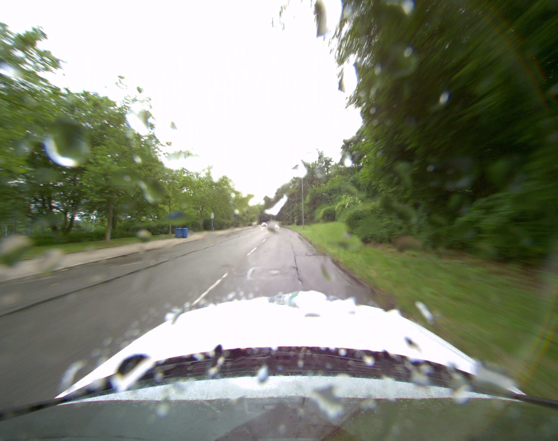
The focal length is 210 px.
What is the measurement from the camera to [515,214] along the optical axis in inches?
202

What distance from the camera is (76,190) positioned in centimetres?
1443

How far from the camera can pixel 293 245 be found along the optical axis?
1311cm

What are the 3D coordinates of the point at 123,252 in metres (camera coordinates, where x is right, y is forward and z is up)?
(-9.34, 12.26, -1.93)

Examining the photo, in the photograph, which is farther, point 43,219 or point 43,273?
point 43,219

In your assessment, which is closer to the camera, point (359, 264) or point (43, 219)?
point (359, 264)

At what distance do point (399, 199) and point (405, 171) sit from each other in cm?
369

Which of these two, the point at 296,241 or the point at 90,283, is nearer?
the point at 90,283

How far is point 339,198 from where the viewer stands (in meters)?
38.6

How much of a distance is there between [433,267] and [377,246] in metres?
4.13

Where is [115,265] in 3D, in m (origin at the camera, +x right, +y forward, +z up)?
(-6.78, 8.48, -1.84)

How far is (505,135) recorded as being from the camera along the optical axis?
133 inches

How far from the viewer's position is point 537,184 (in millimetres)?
3254

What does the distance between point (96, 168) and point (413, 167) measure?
16.5m

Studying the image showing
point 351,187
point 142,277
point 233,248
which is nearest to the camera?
point 142,277

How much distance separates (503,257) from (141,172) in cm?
1879

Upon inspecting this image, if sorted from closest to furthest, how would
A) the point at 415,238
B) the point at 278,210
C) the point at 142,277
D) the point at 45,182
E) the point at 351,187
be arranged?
the point at 142,277 < the point at 415,238 < the point at 45,182 < the point at 351,187 < the point at 278,210

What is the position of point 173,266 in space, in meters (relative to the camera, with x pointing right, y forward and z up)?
(-4.07, 7.75, -1.72)

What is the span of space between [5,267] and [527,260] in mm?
16078

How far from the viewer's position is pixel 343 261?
680 cm

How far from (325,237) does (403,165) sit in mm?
7207

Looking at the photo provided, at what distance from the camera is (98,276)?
6545mm

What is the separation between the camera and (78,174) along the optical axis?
14530mm
